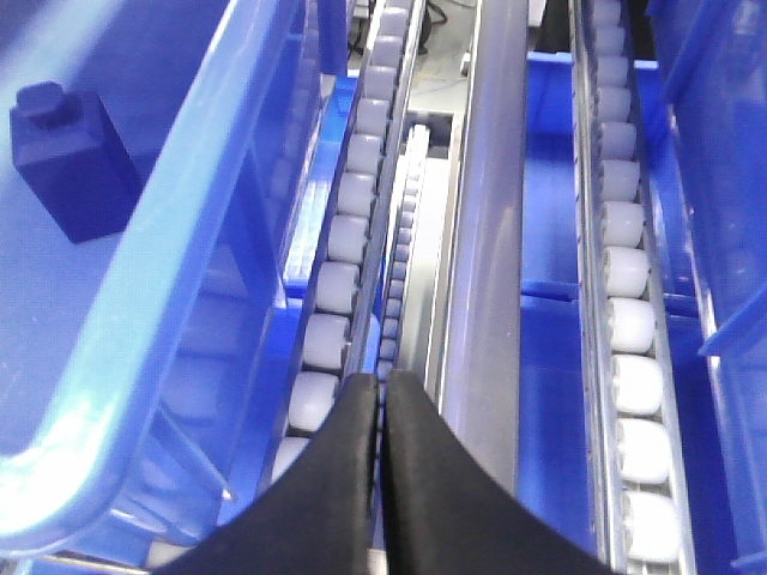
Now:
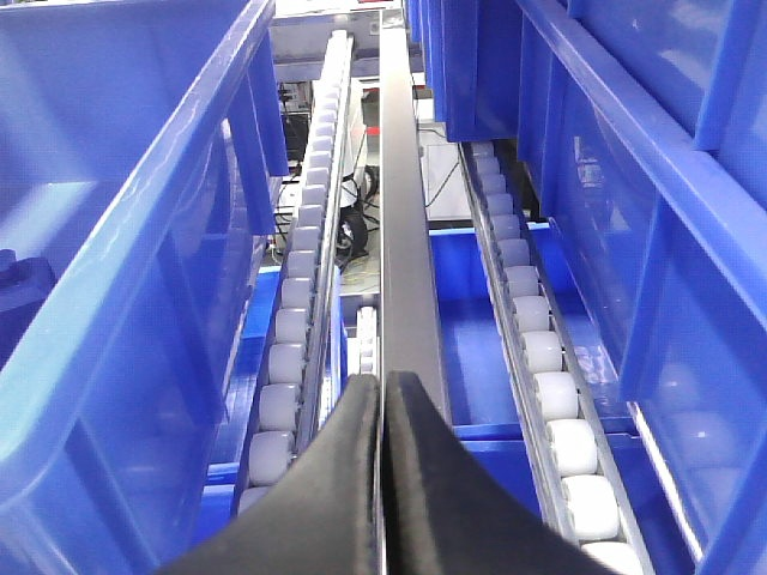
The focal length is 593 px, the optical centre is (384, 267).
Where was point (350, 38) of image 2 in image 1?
out of view
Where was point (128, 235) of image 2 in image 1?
[205, 169]
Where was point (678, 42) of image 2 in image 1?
out of view
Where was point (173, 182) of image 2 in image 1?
[253, 81]
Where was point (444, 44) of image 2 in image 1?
out of view
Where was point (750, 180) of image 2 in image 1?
out of view
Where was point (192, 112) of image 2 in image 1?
out of view
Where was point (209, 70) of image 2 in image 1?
out of view
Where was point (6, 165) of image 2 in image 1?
out of view
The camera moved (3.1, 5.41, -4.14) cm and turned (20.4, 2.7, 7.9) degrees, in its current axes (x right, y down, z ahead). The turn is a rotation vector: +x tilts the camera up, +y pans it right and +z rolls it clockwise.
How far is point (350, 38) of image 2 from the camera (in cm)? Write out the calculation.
Same point in image 1: out of view, so can't triangulate
Depth ≈ 97.3 cm
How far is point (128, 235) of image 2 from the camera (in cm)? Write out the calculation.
Same point in image 1: (205, 169)
Lens distortion: small
Corrected for the turn = (205, 169) rotated by (-20.4, -2.7, -7.9) degrees = (174, 411)
Shift in y = 411 − 235 = 176 px
Pixels from centre = 411 − 267 = 144 px
Depth = (focal length × move down − pixels from centre × move ahead) / shift = (593 × 5.41 − 144 × (-4.14)) / 176 = (3208.13 − (-596.16)) / 176 = 3804.29 / 176 = 21.6 cm
